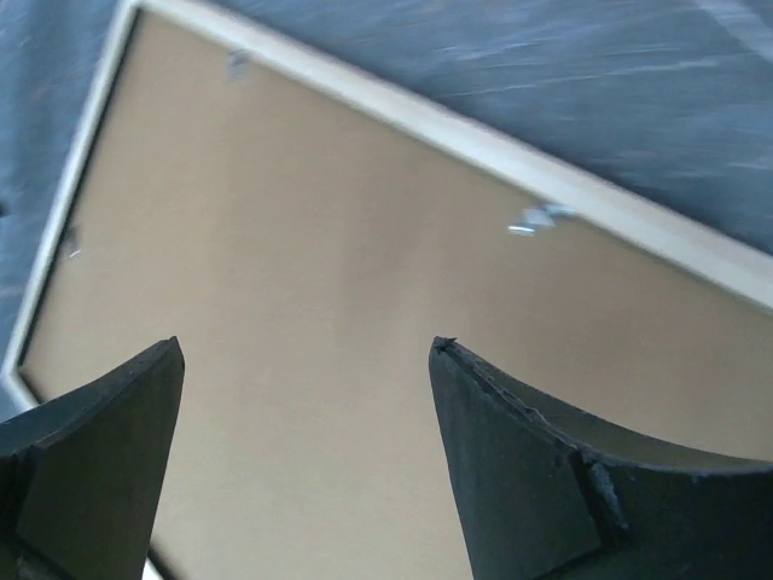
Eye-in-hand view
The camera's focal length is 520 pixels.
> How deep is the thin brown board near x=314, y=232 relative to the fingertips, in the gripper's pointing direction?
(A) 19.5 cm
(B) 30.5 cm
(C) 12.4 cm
C
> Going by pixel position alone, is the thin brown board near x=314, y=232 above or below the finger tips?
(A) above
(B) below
A
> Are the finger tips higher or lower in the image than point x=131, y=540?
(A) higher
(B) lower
A
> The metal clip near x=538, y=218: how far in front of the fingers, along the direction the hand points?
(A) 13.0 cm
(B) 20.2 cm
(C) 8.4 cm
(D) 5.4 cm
C
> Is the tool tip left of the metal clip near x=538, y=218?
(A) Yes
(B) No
A
